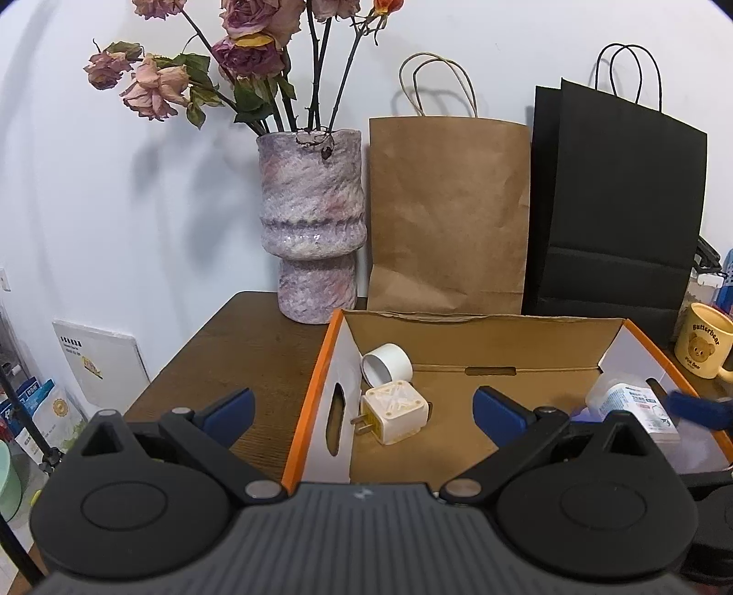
Operator: Toward the white tape roll located at (385, 364), how far does the mottled pink-grey vase located at (311, 218) need to go in each camera direction: left/right, up/down, forward/back?
A: 7.6 cm to the right / 14.7 cm up / 6.5 cm back B: 7.6 cm to the left / 14.7 cm down / 6.5 cm back C: 7.6 cm to the right / 14.7 cm down / 6.5 cm back D: 7.6 cm to the left / 14.7 cm up / 6.5 cm back
Robot: C
Operator: in this photo, which way does the mottled pink-grey vase have to slide to end up at the black paper bag located at (617, 170): right or left?
A: left B: right
Robot: B
Operator: relative to the mottled pink-grey vase, is the brown paper bag located at (449, 180) left or right in the picture?
A: right B: left
Robot: A
Operator: Should the white tape roll go down or up in the frame in order to reach the black paper bag located at (617, 170)?
A: up B: down
Robot: A
Operator: Considering only width, is the mottled pink-grey vase narrow enough to pass between fingers opened to 30 cm?
A: No B: Yes
Robot: B
Operator: Picture-wise, is the white tape roll up or down from the brown paper bag located at (449, 180)?
A: up B: down
Robot: B
